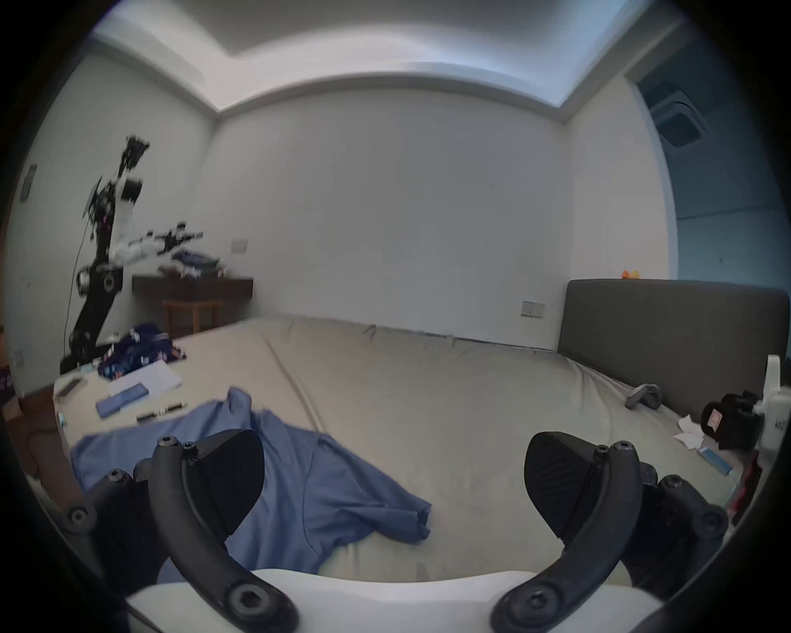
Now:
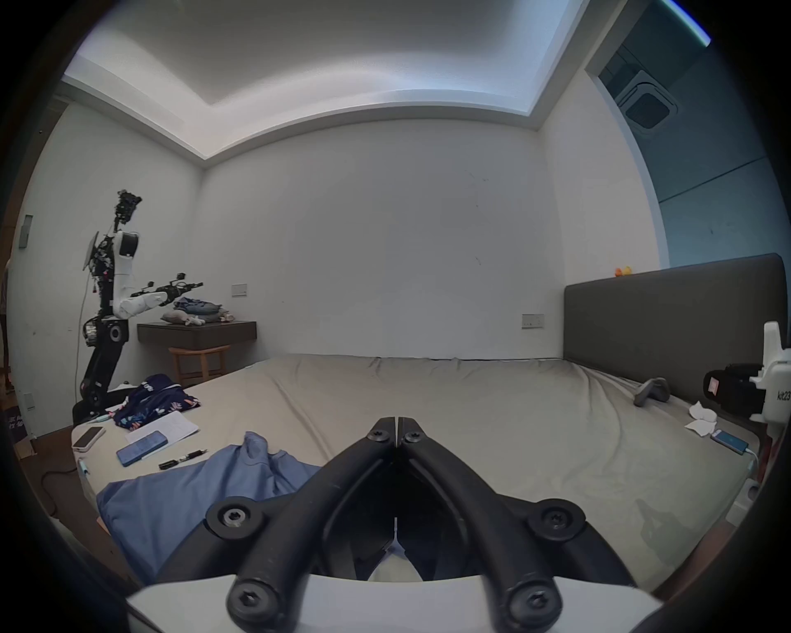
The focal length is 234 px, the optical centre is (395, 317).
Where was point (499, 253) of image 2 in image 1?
[509, 237]
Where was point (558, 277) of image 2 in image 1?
[563, 270]
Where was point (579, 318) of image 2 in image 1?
[580, 315]
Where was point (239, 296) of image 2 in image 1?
[238, 252]
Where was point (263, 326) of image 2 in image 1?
[259, 284]
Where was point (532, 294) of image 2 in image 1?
[535, 284]
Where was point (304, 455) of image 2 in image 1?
[288, 416]
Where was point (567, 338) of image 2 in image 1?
[565, 333]
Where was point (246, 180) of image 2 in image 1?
[258, 135]
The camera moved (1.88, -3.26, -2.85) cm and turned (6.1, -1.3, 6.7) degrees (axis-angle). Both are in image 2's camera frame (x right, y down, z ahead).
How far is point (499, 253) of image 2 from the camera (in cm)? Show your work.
Match in image 1: (509, 237)
Lens distortion: too large to triangulate
Depth ≈ 141.4 cm
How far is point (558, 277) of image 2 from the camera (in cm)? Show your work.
Match in image 1: (563, 270)
Lens distortion: too large to triangulate
Depth ≈ 137.4 cm
